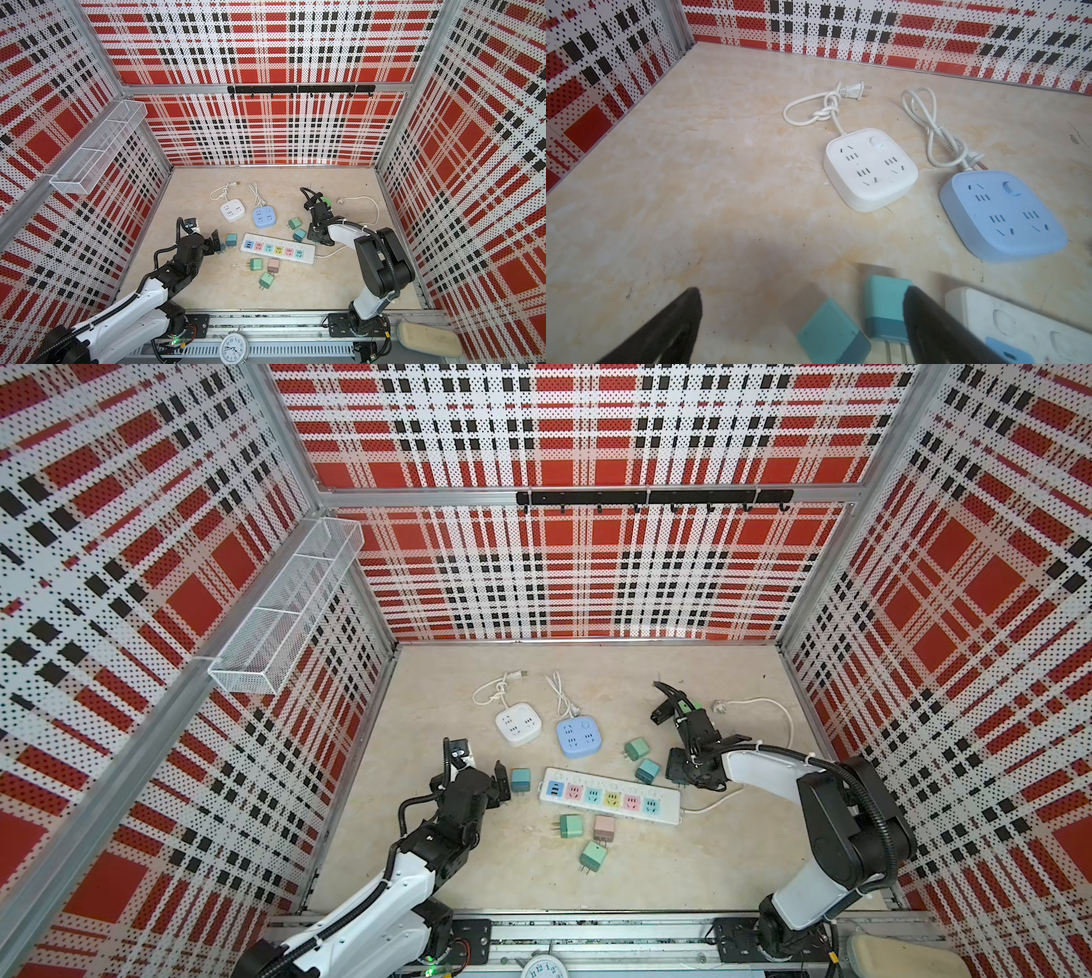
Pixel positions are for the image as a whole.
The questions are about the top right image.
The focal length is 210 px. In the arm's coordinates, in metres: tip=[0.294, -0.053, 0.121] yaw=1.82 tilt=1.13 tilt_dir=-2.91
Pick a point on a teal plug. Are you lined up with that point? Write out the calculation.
Teal plug: pixel (831, 334)
Where the gripper would land if it went straight down: (793, 328)
Offset right in the image ≈ 0.029 m
Offset up in the image ≈ -0.006 m
Image right, in the arm's axes = (cos(yaw), sin(yaw)) = (cos(1.82), sin(1.82)) = (-0.247, 0.969)
Image up, in the arm's axes = (-sin(yaw), cos(yaw)) = (-0.969, -0.247)
Move = offset right × image right + offset up × image up = 0.029 × (-0.247, 0.969) + (-0.006) × (-0.969, -0.247) = (-0.001, 0.030) m
New position = tip + move = (0.294, -0.053) + (-0.001, 0.030) = (0.293, -0.023) m
Length of the move = √((-0.001)² + 0.030²) = 0.030 m
Lined up (within 0.02 m)? 0.030 ≥ 0.02, so no
